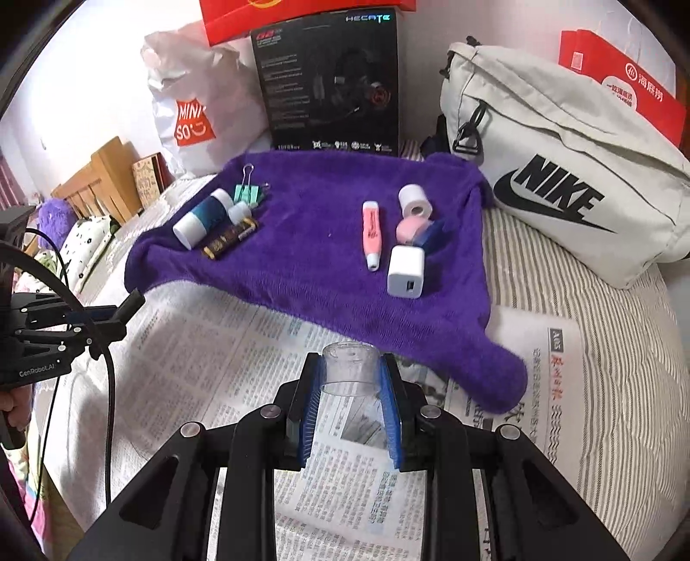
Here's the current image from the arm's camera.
<question>Can you tell me which is farther away, the point at (x=259, y=436) or the point at (x=198, y=112)?</question>
<answer>The point at (x=198, y=112).</answer>
<question>need distance the point at (x=277, y=86) to the point at (x=259, y=436)
Use millimetres.</question>
<answer>426 mm.</answer>
<question>Now determine: the point at (x=233, y=402) or the point at (x=270, y=269), which is farther from the camera?</question>
<answer>The point at (x=270, y=269).</answer>
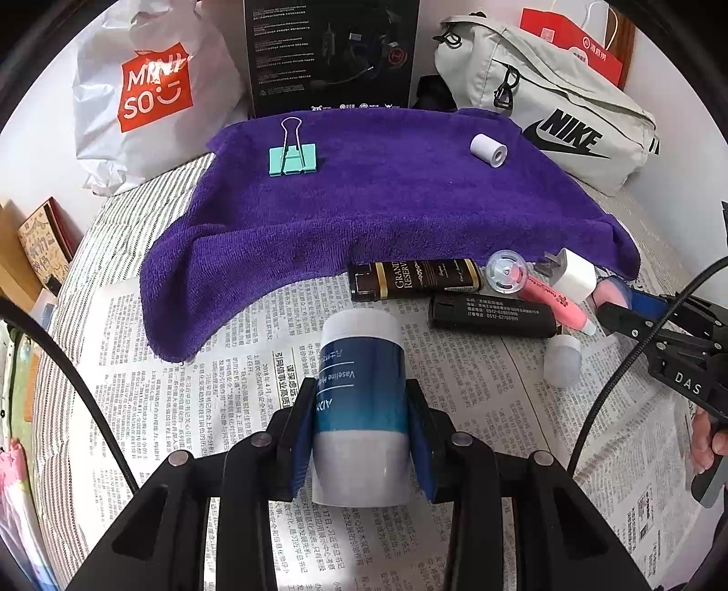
<question>Can you tell me which is farther away, the point at (x=225, y=131) or the point at (x=350, y=428)?</question>
<answer>The point at (x=225, y=131).</answer>
<question>need distance the point at (x=392, y=384) to the point at (x=350, y=428)
Use millimetres.</question>
<answer>22 mm.</answer>
<question>Now determine: the point at (x=248, y=434) or the point at (x=134, y=231), which is farther from the camera?</question>
<answer>The point at (x=134, y=231).</answer>
